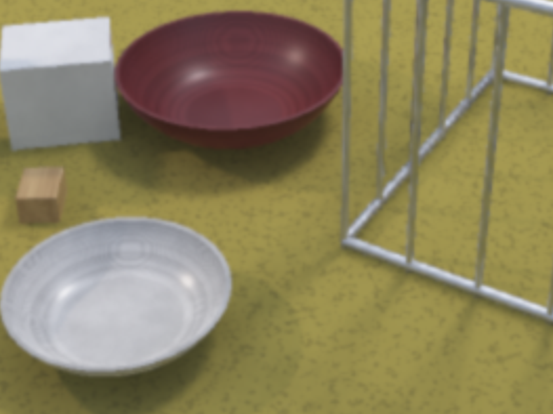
How much further from the lens than point (146, 282) is point (110, 129)?
Options: 12.7cm | 7.3cm | 22.3cm | 4.2cm

12.7cm

Range to the block at (41, 196)?
Options: 38.7cm | 55.0cm | 110.7cm | 78.0cm

78.0cm

how far apart point (104, 51) and the block at (41, 196)
Options: 12.4cm | 5.7cm | 2.6cm | 1.2cm

12.4cm

Depth estimate for point (28, 49), please.
Options: 156.9cm | 292.3cm | 45.2cm | 84.2cm

84.2cm

From the camera, how far is point (268, 57)?
Options: 188.9cm | 22.4cm | 45.5cm | 92.7cm

92.7cm

Estimate how far from the lens point (263, 133) is.
Options: 112.9cm | 80.6cm

80.6cm

Find the distance between point (263, 133) and point (268, 57).
Options: 13.9cm | 8.4cm

13.9cm

